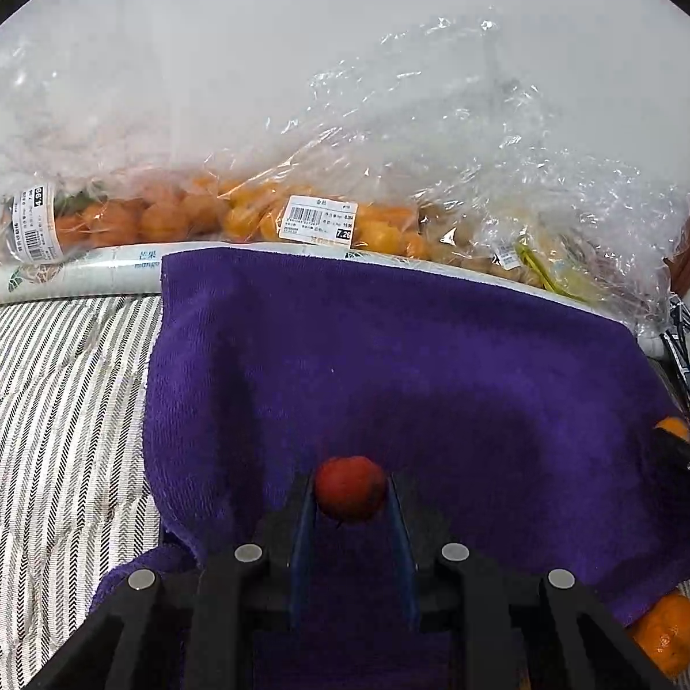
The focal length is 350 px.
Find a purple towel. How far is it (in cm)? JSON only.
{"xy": [520, 408], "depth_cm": 19.5}
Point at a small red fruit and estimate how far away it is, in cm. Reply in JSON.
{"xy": [350, 488], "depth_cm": 10.9}
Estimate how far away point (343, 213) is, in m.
0.234
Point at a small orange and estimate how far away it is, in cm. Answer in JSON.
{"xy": [110, 223], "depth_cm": 18.9}
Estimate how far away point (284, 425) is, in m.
0.156
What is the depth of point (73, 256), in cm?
16.5
